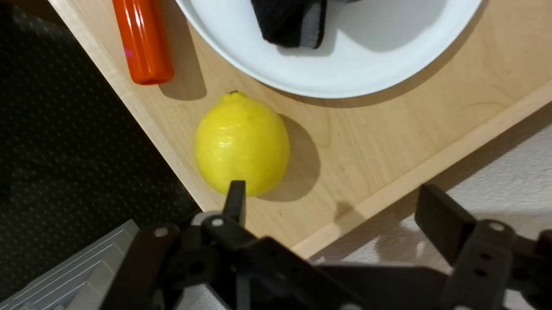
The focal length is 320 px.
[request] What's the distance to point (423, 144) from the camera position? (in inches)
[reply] Close to 11.0 in.
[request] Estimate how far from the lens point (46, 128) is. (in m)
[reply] I'd say 0.914 m.
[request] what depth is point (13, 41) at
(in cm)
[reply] About 84.1 cm from the camera.
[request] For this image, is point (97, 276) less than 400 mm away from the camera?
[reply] nope
